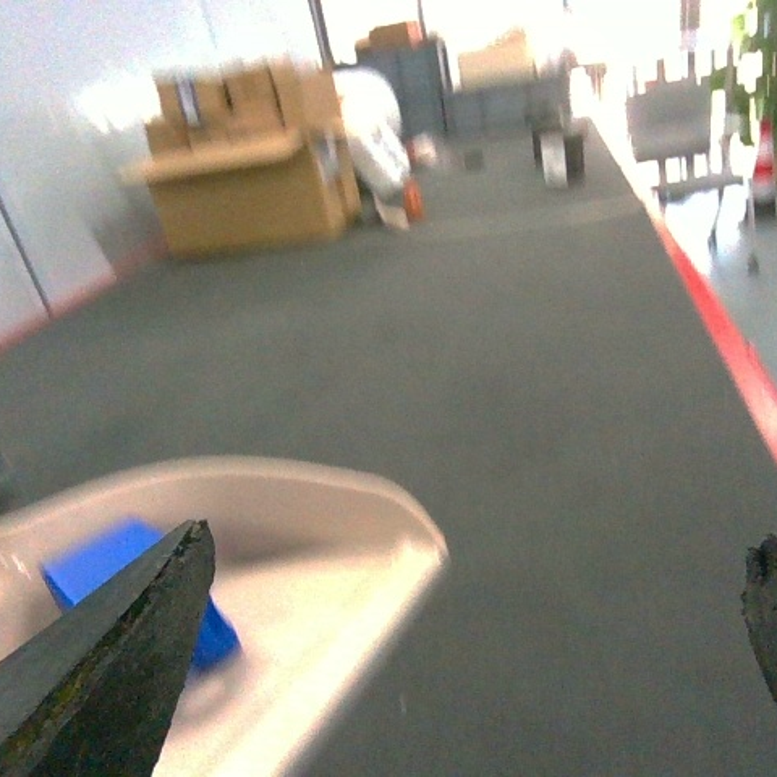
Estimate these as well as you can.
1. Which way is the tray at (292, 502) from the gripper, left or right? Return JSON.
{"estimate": "left"}
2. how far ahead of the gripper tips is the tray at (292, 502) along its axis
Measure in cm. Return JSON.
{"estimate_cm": 14.8}
